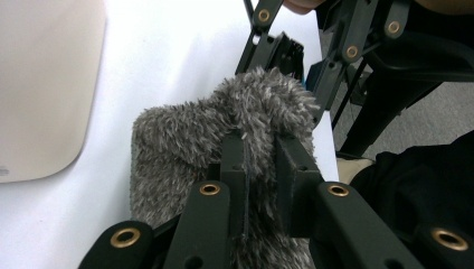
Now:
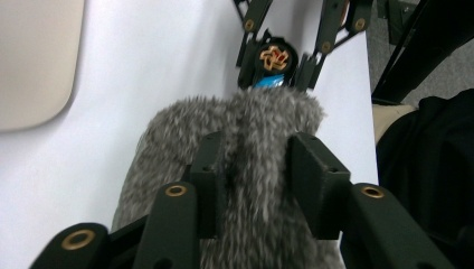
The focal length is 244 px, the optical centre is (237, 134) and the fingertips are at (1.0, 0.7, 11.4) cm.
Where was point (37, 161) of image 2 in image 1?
[41, 211]
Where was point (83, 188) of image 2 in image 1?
[85, 236]
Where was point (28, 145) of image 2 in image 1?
[33, 195]
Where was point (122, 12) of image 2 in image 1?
[128, 79]
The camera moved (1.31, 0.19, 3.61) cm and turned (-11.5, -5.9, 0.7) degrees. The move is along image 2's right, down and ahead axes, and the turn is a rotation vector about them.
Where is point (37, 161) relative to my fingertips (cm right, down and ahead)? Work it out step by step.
Same point in image 1: (41, 211)
Lens distortion: small
With the camera's turn undone = (41, 211) rotated by (11.5, 5.9, -0.7) degrees = (86, 158)
Parallax in x = 86 - 37 = 49 px
Pixels from centre = 86 - 237 = -151 px
Depth = (focal length * move right - pixels from centre * move ahead) / parallax = (244 * 1.31 - (-151) * 3.61) / 49 = (319.64 - (-545.11)) / 49 = 864.75 / 49 = 17.6 cm
Right of the camera ~ -14.6 cm
Down from the camera ~ 2.0 cm
Offset = (right, down, depth) - fingertips = (-14.6, 2.0, 17.6) - (1.0, 0.7, 11.4) = (-15.6, 1.3, 6.2) cm
Would closing now pinch that exact spot? no
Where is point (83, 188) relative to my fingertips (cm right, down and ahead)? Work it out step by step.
Same point in image 1: (85, 236)
Lens distortion: small
With the camera's turn undone = (85, 236) rotated by (11.5, 5.9, -0.7) degrees = (126, 180)
Parallax in x = 126 - 83 = 43 px
Pixels from centre = 126 - 237 = -111 px
Depth = (focal length * move right - pixels from centre * move ahead) / parallax = (244 * 1.31 - (-111) * 3.61) / 43 = (319.64 - (-400.71)) / 43 = 720.35 / 43 = 16.8 cm
Right of the camera = (x - centre x) * depth / focal length = (83 - 237) * 16.8 / 244 = -10.6 cm
Down from the camera = (y - centre y) * depth / focal length = (188 - 134) * 16.8 / 244 = 3.7 cm
Offset = (right, down, depth) - fingertips = (-10.6, 3.7, 16.8) - (1.0, 0.7, 11.4) = (-11.6, 3.0, 5.4) cm
Would closing now pinch that exact spot? no
